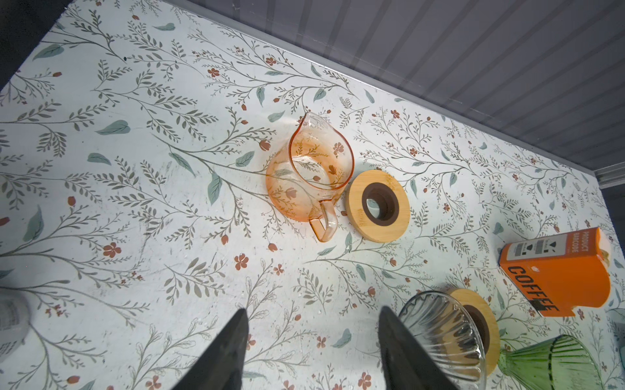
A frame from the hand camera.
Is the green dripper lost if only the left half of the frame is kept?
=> yes
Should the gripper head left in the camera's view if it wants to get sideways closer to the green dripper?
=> no
